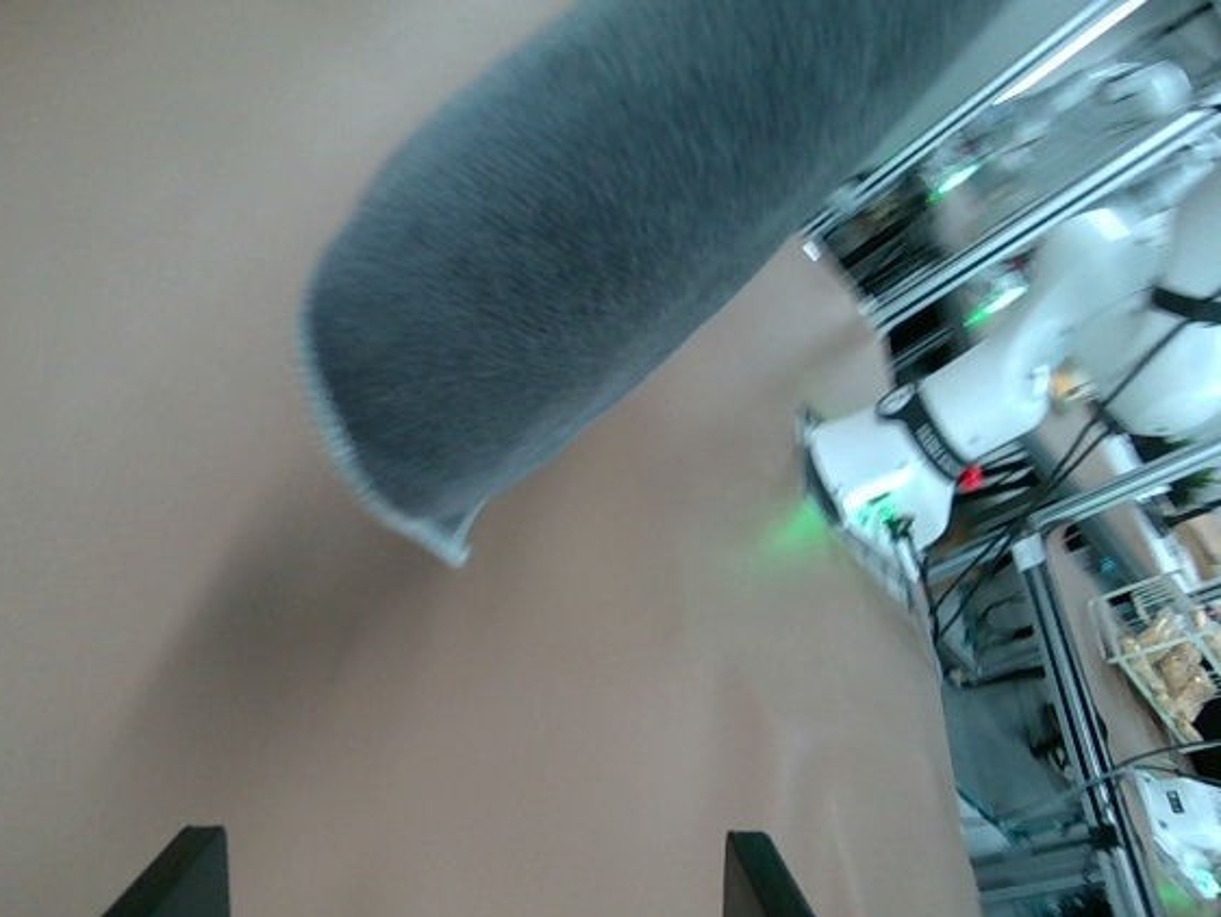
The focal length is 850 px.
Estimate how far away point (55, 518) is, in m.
0.374
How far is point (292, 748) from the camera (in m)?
0.399
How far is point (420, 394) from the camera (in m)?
0.266
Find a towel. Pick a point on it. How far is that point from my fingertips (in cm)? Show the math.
Where the fingertips would meet: pixel (479, 849), depth ≈ 16.4 cm
Towel: pixel (600, 190), depth ≈ 23.1 cm
Ahead = object depth − fingertip depth = 23.1 − 16.4 = 6.7 cm
Right of the fingertips ≈ 2.9 cm
Down from the fingertips ≈ -15.6 cm
Total distance = √(ahead² + right² + down²) = √(6.7² + 2.9² + (-15.6)²) = 17.2 cm
